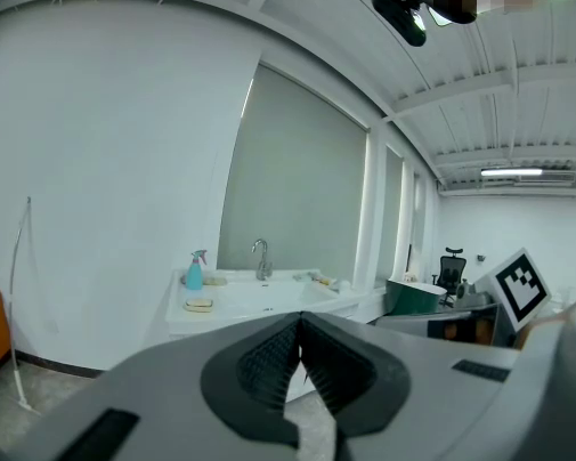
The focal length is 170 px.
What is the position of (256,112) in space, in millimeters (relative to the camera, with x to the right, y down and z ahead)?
(-260, -918, 1183)

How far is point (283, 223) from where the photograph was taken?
1398mm

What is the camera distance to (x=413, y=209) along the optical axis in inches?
112.44

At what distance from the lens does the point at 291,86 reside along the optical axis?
131.4cm

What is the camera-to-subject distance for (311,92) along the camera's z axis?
143.8 cm

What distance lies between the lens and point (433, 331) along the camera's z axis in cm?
12.5

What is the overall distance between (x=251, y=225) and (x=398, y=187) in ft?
7.848

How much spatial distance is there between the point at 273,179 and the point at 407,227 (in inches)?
90.01

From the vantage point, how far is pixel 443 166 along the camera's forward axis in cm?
243.8

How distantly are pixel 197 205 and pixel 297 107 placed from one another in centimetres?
122.7

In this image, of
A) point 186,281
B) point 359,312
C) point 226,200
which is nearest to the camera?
point 186,281

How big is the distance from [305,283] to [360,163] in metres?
1.590

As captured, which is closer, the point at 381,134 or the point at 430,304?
the point at 430,304

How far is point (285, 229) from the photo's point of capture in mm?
1413

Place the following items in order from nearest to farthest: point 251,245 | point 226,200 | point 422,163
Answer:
point 226,200 < point 251,245 < point 422,163

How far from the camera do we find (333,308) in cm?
77.8

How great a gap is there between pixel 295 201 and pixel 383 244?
60.90 inches

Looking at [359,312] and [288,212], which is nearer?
[288,212]

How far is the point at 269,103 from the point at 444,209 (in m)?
4.633

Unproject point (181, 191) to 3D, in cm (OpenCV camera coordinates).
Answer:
(-57.6, -21.2, 85.1)

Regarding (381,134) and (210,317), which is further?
(381,134)

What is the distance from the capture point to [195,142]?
2.822 feet

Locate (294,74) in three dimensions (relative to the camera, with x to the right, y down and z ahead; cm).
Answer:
(3.9, -141.7, 124.6)
